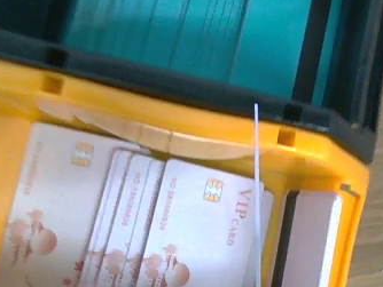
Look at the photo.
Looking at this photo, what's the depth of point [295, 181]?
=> 0.226 metres
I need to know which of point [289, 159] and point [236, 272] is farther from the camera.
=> point [236, 272]
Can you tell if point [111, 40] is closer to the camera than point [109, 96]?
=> no
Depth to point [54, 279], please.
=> 0.227 metres
